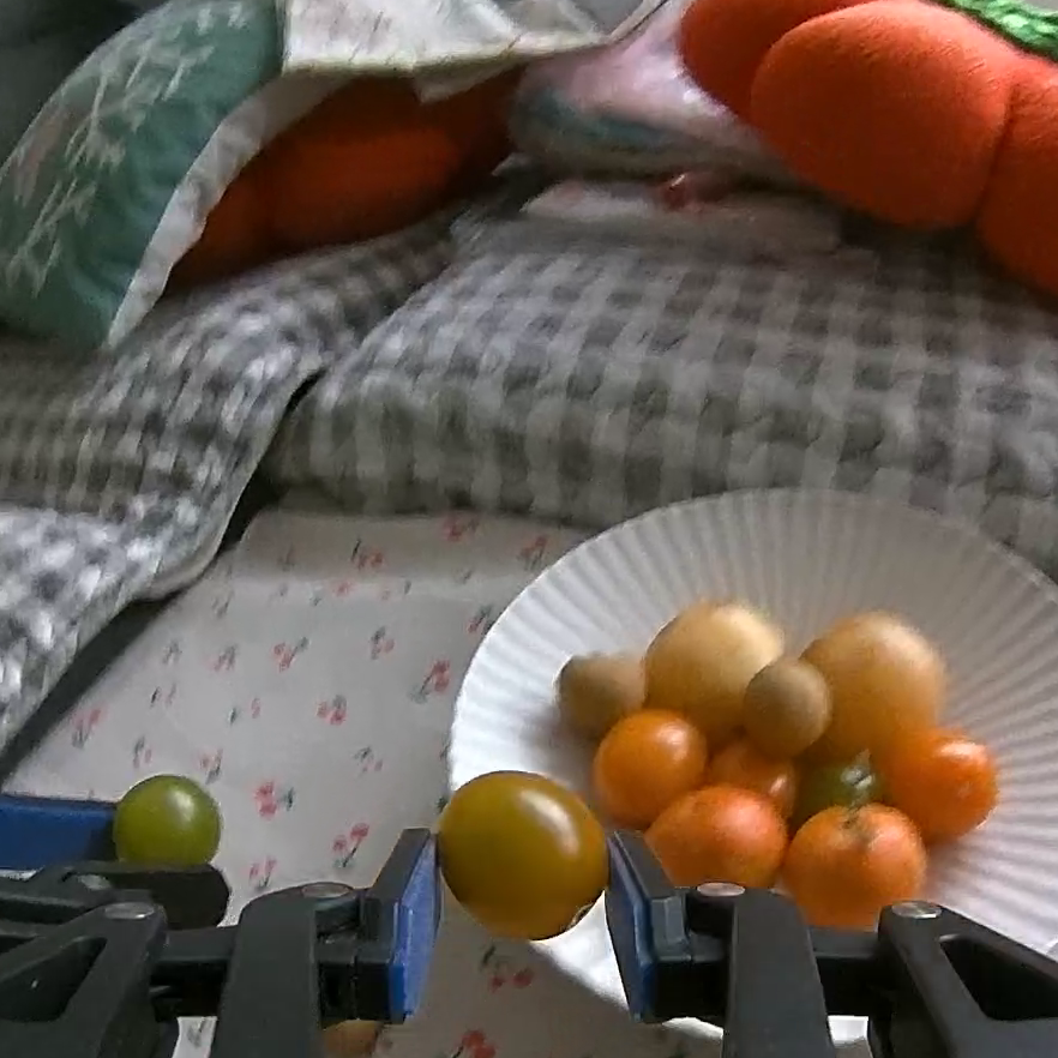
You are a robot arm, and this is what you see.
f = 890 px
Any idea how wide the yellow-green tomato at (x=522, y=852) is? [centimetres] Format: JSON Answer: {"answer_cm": 2.8}
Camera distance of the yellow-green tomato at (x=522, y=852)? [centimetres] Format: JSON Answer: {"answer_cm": 13.3}
